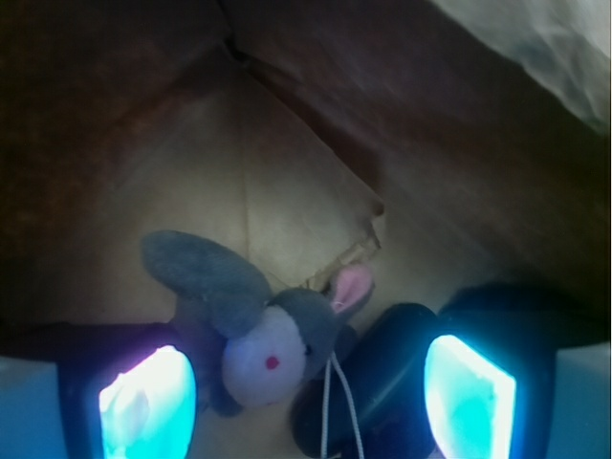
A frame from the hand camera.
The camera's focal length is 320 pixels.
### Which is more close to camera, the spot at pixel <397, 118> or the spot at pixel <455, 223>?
the spot at pixel <397, 118>

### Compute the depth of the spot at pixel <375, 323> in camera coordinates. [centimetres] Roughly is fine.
approximately 12 cm

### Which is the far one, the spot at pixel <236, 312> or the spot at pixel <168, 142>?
the spot at pixel <168, 142>

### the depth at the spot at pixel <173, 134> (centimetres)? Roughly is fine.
approximately 13 cm

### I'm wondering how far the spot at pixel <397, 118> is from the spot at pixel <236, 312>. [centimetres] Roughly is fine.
approximately 8 cm

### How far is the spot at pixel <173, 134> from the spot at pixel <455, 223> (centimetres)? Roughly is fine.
approximately 12 cm

